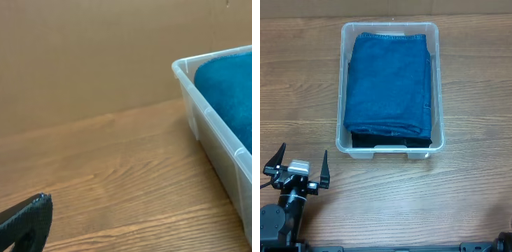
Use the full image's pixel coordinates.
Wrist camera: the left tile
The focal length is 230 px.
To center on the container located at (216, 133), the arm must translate right.
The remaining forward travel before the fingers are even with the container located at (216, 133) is 0.124 metres.
